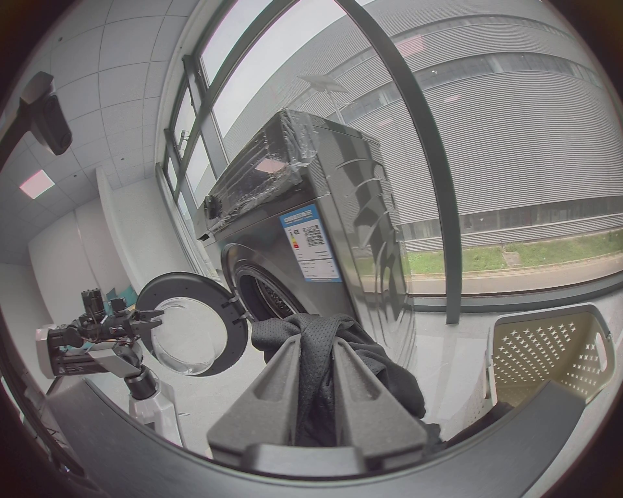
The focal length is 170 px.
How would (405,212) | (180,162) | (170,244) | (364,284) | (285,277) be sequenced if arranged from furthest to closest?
(170,244) > (180,162) > (405,212) > (285,277) > (364,284)

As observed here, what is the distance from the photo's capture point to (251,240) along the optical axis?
322 millimetres

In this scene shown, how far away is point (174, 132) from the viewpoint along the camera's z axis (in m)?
1.908

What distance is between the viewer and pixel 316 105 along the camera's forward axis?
707mm

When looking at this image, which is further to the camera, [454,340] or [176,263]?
[176,263]

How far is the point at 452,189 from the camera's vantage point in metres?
0.457

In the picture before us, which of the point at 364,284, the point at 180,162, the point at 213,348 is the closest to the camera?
the point at 364,284

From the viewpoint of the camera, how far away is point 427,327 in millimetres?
681

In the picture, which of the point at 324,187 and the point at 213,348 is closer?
the point at 324,187

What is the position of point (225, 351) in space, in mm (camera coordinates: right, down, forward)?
(-339, 408, 558)

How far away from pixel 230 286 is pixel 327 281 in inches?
18.79

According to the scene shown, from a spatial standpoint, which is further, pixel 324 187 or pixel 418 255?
pixel 418 255

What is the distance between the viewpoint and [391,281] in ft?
1.176

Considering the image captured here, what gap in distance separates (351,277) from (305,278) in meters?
0.078

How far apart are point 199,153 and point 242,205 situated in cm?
213.3

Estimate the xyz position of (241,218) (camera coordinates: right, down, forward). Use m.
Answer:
(-0.134, -0.059, 0.304)

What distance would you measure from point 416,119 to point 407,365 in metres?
0.868

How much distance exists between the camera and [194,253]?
3225 millimetres

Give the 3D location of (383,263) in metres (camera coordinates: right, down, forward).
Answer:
(0.144, 0.029, 0.324)

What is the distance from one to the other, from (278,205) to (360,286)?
16.9 cm

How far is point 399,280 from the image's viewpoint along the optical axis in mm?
409

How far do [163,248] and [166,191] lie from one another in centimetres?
126.7

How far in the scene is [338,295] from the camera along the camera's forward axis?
0.240 metres
